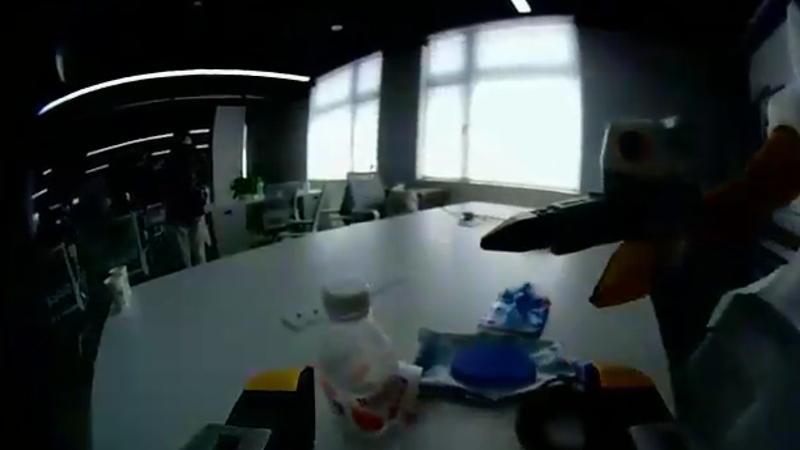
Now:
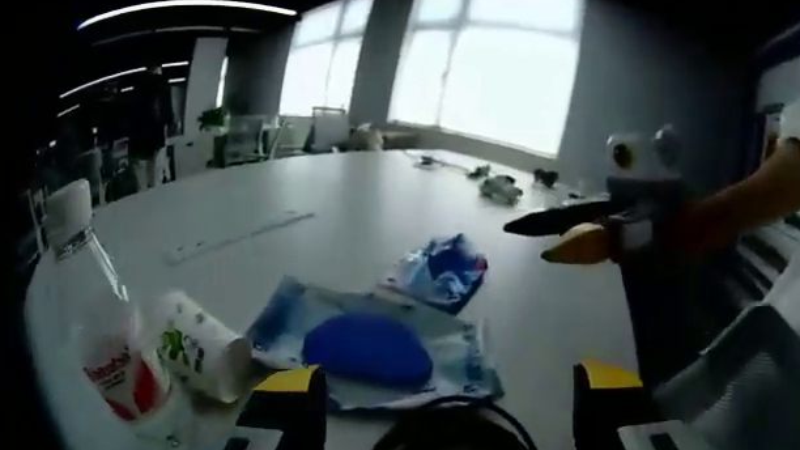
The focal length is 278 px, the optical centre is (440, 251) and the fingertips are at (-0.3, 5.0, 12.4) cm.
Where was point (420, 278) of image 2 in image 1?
[511, 317]
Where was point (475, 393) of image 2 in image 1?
[566, 375]
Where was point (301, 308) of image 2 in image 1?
[441, 347]
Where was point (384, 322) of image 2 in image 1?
[502, 347]
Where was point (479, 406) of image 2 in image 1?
[571, 381]
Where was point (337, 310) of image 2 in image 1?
[463, 345]
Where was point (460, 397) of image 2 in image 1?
[560, 377]
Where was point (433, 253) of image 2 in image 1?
[514, 299]
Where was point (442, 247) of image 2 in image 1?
[517, 294]
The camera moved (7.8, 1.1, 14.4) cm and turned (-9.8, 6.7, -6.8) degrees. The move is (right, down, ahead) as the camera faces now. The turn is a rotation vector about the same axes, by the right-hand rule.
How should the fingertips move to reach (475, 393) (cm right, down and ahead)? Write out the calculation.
Match in image 1: (566, 375)
Lens distortion: too large to triangulate
Estimated depth ≈ 18.8 cm
Right of the camera ≈ 2.6 cm
Down from the camera ≈ 10.6 cm
Offset = (right, down, depth) - fingertips = (2.6, 10.6, 18.8) - (-0.3, 5.0, 12.4) = (2.9, 5.6, 6.4) cm
If I closed now, would that point be between the fingertips? no
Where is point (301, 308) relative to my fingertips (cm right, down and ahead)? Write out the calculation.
Match in image 1: (441, 347)
Lens distortion: too large to triangulate
Estimated depth ≈ 24.0 cm
Right of the camera ≈ -13.4 cm
Down from the camera ≈ 5.4 cm
Offset = (right, down, depth) - fingertips = (-13.4, 5.4, 24.0) - (-0.3, 5.0, 12.4) = (-13.1, 0.4, 11.6) cm
If I closed now, would that point be between the fingertips? no
